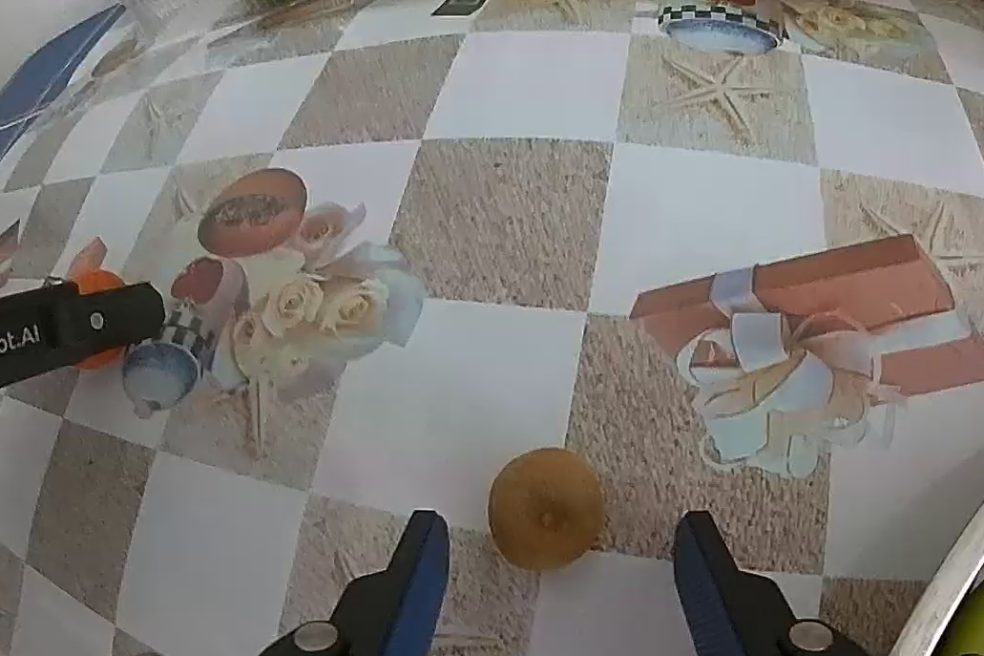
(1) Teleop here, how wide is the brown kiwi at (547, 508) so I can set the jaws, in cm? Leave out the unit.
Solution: 2.5
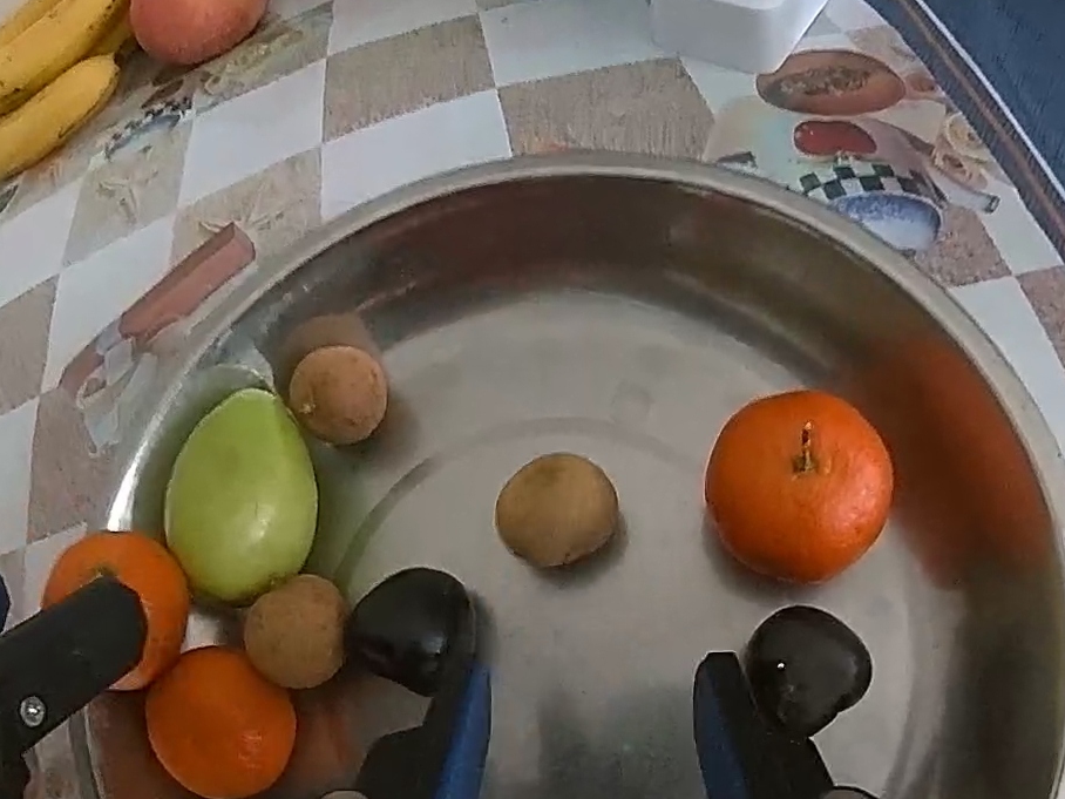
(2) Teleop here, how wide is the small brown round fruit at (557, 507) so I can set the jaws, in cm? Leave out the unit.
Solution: 2.8
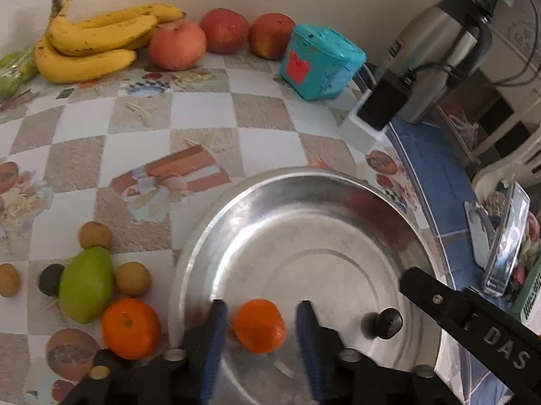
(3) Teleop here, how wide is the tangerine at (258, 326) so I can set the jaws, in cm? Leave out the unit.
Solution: 3.6
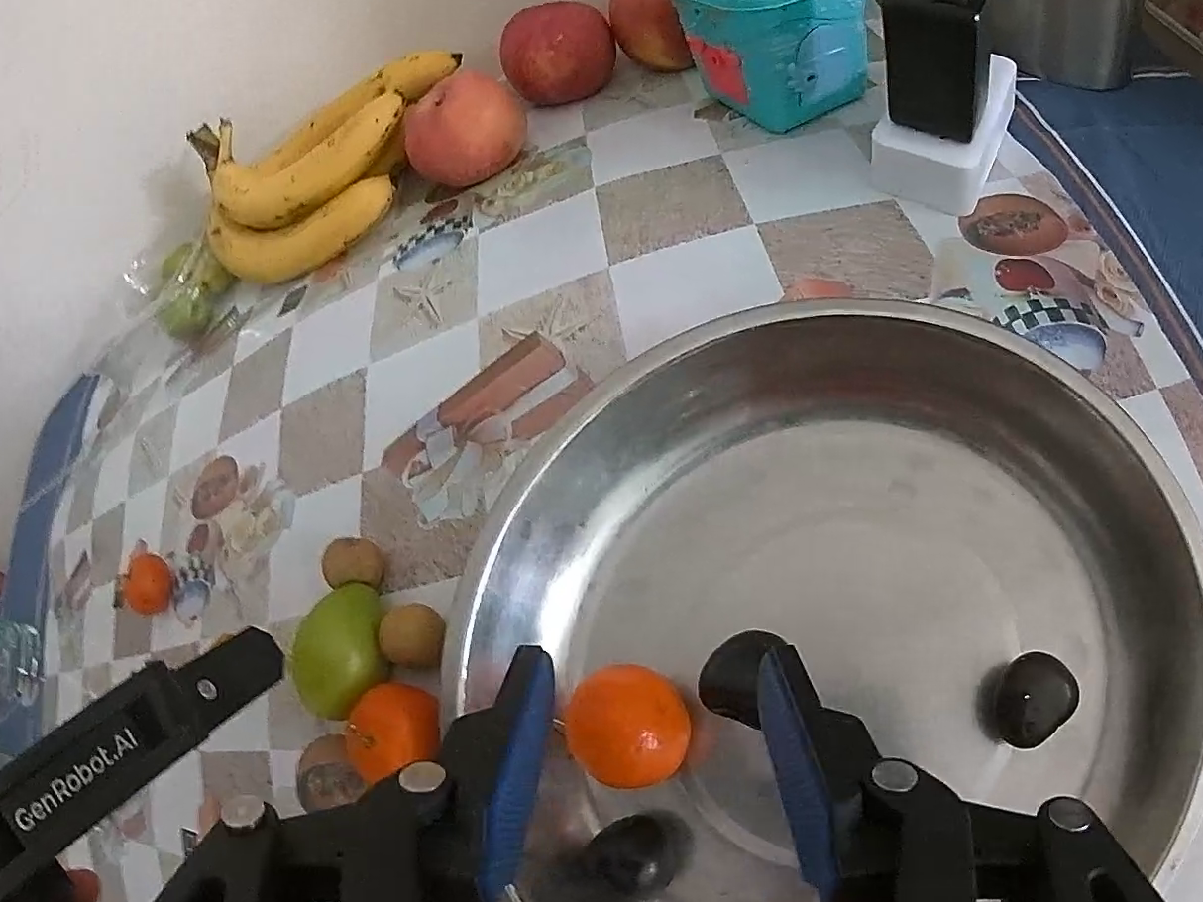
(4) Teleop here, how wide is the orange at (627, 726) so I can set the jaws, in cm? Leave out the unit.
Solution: 3.8
